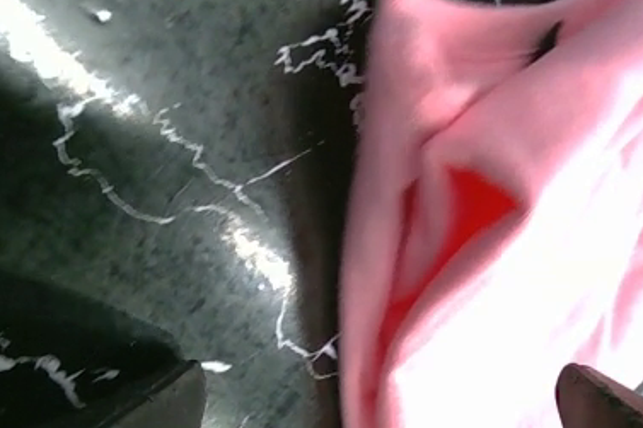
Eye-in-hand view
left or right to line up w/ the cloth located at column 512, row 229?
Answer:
right
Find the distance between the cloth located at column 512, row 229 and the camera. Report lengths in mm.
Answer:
163
